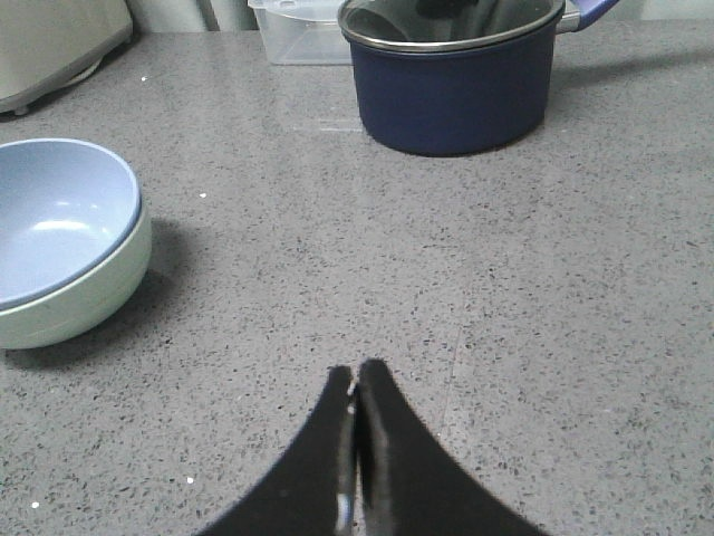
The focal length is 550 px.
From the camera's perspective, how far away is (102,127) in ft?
1.784

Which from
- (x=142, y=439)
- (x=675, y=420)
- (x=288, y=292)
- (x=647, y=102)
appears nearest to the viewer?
(x=675, y=420)

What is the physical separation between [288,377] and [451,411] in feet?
0.282

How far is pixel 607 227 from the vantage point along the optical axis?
345 mm

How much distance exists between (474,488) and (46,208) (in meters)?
0.378

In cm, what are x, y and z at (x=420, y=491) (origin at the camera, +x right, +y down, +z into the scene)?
(0.8, 2.9, 6.9)

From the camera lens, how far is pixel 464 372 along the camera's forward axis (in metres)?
0.279

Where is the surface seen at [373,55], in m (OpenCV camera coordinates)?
(0.014, -0.143, 0.396)

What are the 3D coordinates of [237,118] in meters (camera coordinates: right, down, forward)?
(-0.111, -0.129, 0.523)

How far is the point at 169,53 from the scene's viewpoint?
678mm

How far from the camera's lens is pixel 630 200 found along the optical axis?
1.185ft

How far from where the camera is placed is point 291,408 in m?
0.276

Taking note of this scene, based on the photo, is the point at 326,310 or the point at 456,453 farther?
the point at 326,310

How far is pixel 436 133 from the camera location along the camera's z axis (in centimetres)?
41.3

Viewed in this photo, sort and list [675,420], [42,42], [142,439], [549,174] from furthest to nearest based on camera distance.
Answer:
[42,42]
[549,174]
[142,439]
[675,420]

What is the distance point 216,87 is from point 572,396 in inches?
18.63

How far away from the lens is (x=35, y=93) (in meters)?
0.588

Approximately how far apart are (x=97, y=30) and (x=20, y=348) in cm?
48.6

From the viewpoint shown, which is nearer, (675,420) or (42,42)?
(675,420)

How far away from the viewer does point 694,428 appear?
9.54 inches

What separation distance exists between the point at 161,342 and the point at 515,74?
0.971ft

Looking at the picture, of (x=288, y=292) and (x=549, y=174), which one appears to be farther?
(x=549, y=174)

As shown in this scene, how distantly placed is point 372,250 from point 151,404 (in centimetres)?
15.8
